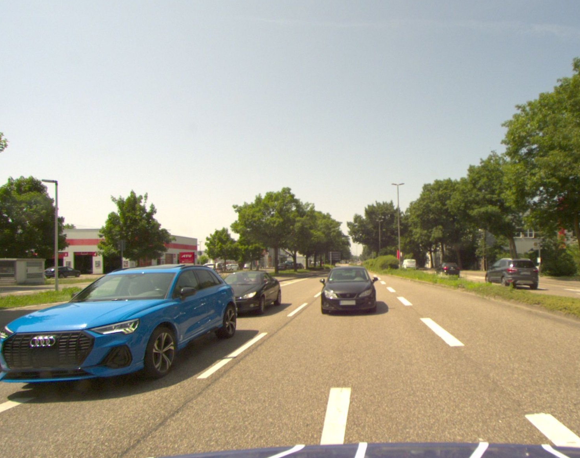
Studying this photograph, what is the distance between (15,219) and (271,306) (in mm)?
31560

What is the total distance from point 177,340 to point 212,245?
54.8 m

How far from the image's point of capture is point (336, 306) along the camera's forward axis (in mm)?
9918

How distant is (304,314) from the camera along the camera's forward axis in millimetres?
11638

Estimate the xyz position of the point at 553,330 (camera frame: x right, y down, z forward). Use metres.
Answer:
(5.90, 2.24, 6.81)

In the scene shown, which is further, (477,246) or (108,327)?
(477,246)

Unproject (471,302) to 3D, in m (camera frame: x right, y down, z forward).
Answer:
(6.93, 2.75, 12.29)

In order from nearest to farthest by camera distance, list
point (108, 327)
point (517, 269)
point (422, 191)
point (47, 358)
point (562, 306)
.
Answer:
1. point (47, 358)
2. point (108, 327)
3. point (562, 306)
4. point (517, 269)
5. point (422, 191)

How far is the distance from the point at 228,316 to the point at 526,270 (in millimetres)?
14284

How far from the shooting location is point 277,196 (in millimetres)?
43026

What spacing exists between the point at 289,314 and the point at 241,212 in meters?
31.8

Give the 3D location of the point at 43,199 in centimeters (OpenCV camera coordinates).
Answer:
(-2075, -224, 3688)

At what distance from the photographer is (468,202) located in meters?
39.1

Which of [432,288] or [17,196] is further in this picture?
[17,196]

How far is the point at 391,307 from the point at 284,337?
214 inches

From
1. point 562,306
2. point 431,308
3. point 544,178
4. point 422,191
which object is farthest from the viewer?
point 422,191

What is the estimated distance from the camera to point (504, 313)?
930 centimetres

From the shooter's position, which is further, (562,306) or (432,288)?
(432,288)

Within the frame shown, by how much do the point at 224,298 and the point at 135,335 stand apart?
9.60 ft

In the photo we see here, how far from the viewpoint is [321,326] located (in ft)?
30.6

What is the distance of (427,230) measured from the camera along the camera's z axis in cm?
5728

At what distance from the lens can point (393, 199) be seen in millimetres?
75434

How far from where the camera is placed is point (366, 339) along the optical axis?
728 cm
